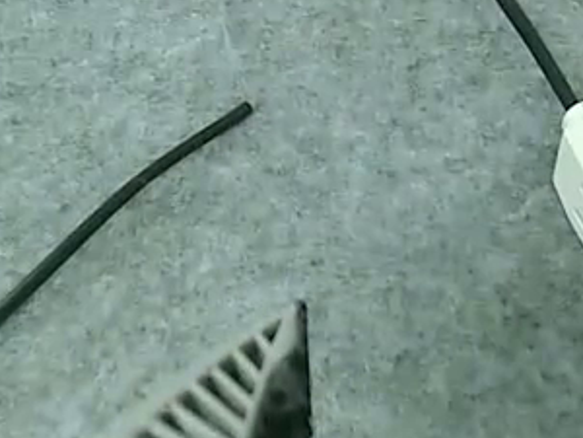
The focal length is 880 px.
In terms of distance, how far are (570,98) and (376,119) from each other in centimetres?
5.3

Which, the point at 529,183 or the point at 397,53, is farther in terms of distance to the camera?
the point at 397,53

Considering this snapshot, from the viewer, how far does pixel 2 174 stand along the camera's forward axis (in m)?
0.254

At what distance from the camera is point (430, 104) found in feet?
0.792

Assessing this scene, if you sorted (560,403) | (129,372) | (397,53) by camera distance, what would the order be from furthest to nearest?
1. (397,53)
2. (129,372)
3. (560,403)

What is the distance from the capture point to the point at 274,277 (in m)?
0.227

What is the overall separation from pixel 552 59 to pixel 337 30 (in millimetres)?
64

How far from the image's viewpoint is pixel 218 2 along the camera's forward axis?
26.9cm

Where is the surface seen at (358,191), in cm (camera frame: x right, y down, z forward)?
(1.8, -0.7, 23.3)

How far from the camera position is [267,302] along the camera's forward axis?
22.4 cm

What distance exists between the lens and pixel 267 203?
0.776ft

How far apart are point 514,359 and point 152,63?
135 mm

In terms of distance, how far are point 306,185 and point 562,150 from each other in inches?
2.73

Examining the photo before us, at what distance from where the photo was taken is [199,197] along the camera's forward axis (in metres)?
0.241

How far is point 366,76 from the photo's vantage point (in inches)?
9.79

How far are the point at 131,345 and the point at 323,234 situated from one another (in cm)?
5.5

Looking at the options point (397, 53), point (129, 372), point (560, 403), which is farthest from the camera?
point (397, 53)

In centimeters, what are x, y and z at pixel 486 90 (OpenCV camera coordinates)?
(5.5, -3.6, 24.0)

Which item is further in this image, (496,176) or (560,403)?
(496,176)

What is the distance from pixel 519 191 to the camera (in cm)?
22.5

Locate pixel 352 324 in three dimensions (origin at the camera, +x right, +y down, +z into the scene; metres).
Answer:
(0.015, 0.026, 0.218)

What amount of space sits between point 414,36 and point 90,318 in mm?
118

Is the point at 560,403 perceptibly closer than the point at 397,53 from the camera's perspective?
Yes
